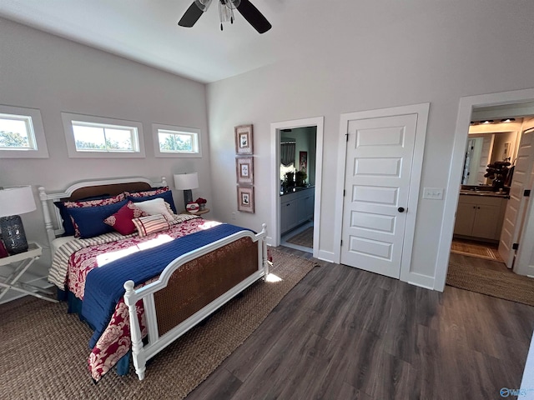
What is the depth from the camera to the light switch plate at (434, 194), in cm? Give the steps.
Edges: (422, 192), (443, 194)
True span across the line of sight ≈ 23.1 cm
Span in pixels = sqrt((443 - 422)^2 + (194 - 192)^2) = 21 px
Focal length ≈ 220 px
Depth = focal length * true span / span in pixels = 220 * 23.1 / 21 = 242.0 cm
